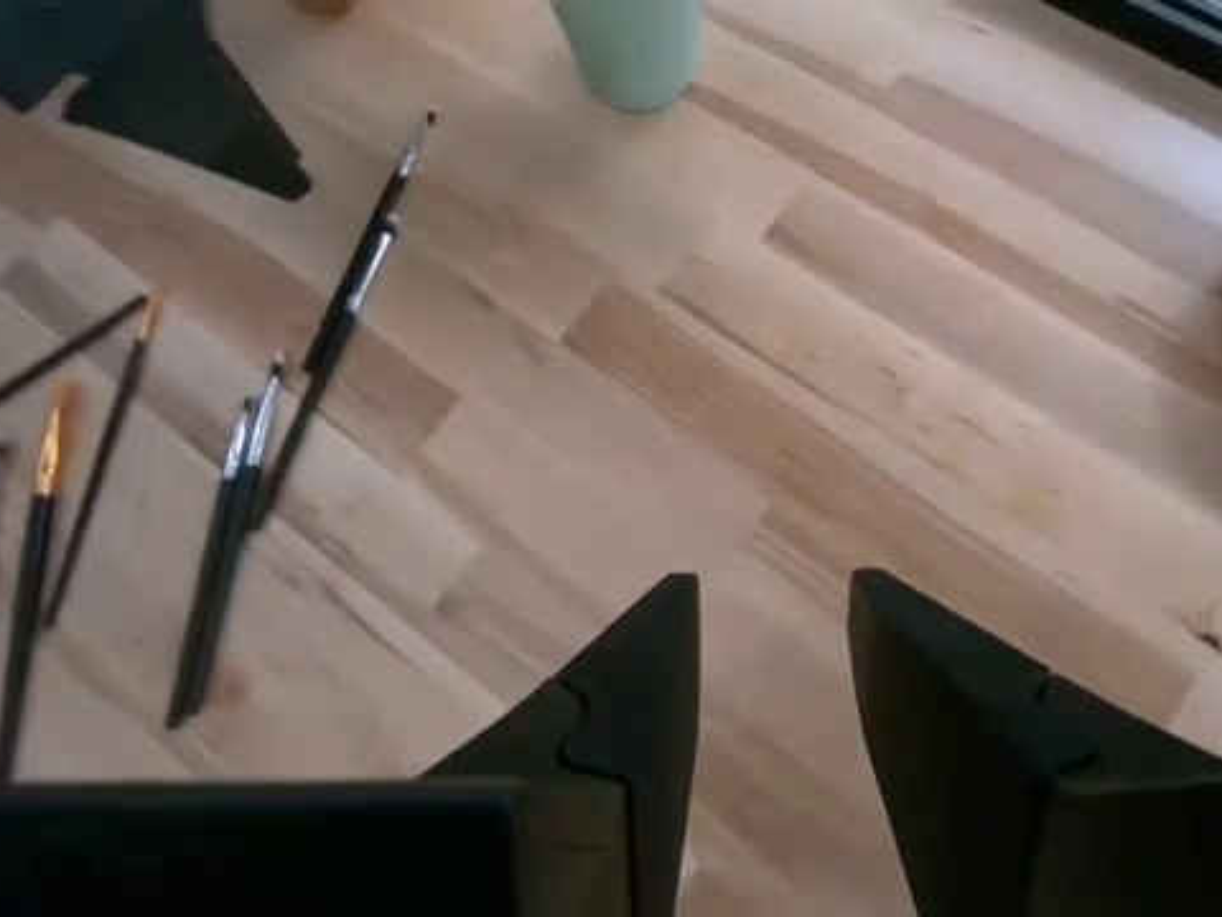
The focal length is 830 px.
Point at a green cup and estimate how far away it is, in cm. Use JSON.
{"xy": [632, 36], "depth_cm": 34.4}
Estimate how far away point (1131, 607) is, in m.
0.319
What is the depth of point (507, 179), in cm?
39.0
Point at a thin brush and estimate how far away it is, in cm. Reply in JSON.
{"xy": [159, 301], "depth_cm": 38.3}
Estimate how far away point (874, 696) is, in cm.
9.4
